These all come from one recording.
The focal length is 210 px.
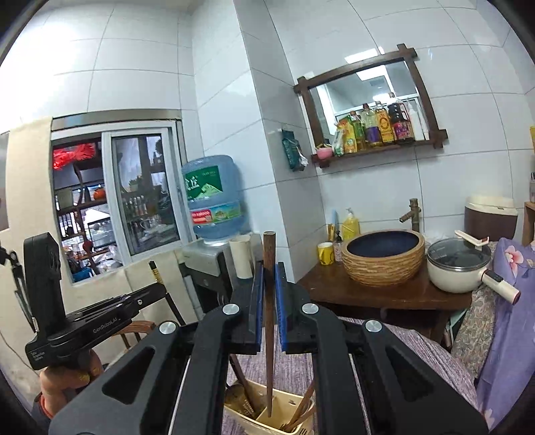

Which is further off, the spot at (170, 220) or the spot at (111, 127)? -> spot at (170, 220)
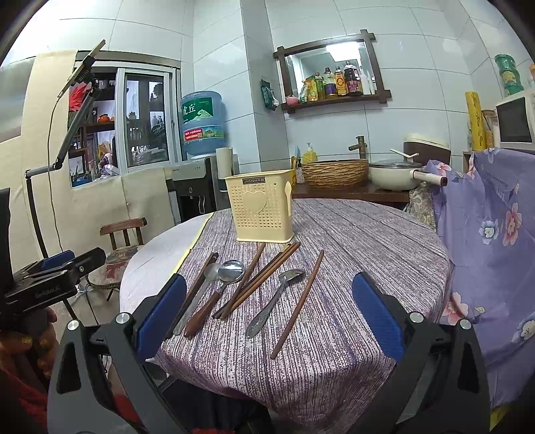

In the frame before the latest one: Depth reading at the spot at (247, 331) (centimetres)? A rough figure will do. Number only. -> 7
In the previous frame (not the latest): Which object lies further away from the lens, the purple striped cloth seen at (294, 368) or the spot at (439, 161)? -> spot at (439, 161)
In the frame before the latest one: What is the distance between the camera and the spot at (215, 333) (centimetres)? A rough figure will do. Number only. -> 6
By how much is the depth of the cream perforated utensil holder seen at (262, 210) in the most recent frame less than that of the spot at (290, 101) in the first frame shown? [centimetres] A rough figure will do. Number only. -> 60
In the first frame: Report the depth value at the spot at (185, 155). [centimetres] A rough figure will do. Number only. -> 109
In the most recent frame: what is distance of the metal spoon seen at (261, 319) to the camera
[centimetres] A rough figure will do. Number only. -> 23
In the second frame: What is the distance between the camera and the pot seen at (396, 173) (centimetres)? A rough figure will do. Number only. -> 75
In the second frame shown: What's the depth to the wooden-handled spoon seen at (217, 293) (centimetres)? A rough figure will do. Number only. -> 28
